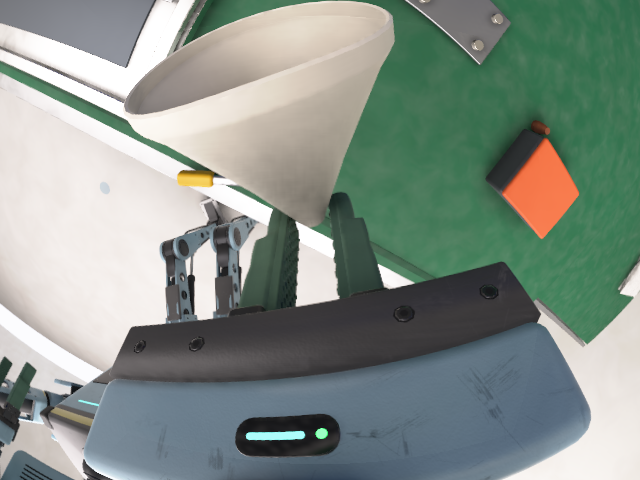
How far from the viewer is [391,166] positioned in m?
0.412

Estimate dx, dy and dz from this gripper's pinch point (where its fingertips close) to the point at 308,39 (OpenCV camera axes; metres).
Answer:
(-0.001, -0.069, -0.054)

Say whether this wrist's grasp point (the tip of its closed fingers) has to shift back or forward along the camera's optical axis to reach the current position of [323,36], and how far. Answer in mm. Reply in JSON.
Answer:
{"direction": "back", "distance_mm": 58}

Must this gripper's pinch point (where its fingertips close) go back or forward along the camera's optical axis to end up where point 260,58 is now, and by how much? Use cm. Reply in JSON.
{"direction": "back", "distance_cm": 4.7}

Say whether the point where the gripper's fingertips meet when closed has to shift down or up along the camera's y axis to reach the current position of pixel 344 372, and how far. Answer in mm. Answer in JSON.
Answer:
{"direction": "down", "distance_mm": 39}

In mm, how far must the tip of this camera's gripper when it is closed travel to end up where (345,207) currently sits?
28

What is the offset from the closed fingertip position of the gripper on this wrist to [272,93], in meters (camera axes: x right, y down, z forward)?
(-0.005, -0.014, -0.104)

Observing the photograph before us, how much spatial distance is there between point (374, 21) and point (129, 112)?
80 millimetres

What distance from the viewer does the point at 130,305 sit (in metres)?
1.801

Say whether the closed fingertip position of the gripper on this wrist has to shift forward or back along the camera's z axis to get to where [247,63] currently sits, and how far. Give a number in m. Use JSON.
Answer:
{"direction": "back", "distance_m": 0.047}

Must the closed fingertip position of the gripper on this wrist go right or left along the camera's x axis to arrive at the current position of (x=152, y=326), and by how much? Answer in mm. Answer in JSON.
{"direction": "left", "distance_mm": 46}

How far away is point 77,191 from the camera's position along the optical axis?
1.267 meters

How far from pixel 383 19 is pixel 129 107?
79 millimetres

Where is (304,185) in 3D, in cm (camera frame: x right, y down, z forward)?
(-0.5, -1.8, 9.4)

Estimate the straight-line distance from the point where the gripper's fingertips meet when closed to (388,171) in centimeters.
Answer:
29.9

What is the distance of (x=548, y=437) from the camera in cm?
2.7

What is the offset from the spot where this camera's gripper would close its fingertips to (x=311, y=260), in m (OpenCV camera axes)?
(-0.044, 0.127, 1.433)

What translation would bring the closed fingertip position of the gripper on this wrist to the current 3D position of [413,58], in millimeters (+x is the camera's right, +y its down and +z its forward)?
(131, -234, 168)

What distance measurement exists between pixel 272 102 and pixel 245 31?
0.084 metres

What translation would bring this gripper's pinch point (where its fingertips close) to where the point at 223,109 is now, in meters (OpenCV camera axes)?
(-0.015, -0.011, -0.104)
